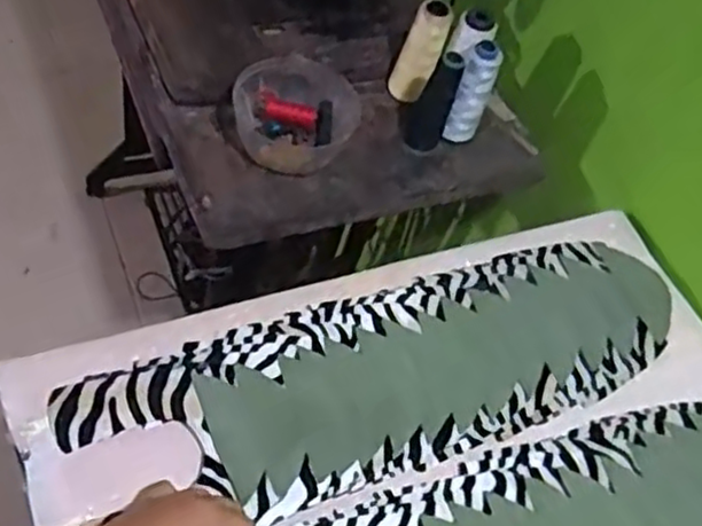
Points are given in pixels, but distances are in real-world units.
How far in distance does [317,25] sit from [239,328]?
43.6cm

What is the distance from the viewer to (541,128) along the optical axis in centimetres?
91.7

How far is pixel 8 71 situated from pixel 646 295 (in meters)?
1.51

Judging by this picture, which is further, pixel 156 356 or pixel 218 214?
pixel 218 214

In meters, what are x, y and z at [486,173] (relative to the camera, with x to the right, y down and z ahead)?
(0.137, -0.092, 0.809)

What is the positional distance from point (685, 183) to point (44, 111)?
4.789 feet

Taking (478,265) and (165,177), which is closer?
(478,265)

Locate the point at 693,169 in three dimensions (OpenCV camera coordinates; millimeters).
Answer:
(310, -86, 731)

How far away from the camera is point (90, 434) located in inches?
22.22

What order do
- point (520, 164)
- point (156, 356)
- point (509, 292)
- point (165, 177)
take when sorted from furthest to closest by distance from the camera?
point (165, 177) > point (520, 164) > point (509, 292) > point (156, 356)

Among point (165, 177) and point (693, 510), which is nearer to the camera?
point (693, 510)

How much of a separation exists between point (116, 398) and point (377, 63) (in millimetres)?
500

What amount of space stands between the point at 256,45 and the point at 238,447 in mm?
456

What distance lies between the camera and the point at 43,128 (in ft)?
5.72

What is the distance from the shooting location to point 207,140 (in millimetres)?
783

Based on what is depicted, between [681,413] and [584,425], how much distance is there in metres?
0.09

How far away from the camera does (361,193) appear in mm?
771

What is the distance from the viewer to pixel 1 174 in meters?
1.71

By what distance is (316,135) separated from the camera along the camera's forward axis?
0.79 meters

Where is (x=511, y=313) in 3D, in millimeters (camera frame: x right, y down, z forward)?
(140, 45, 703)

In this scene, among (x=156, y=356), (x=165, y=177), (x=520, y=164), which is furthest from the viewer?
(x=165, y=177)

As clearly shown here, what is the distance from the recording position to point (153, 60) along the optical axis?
33.48 inches

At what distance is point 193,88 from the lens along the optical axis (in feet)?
2.66
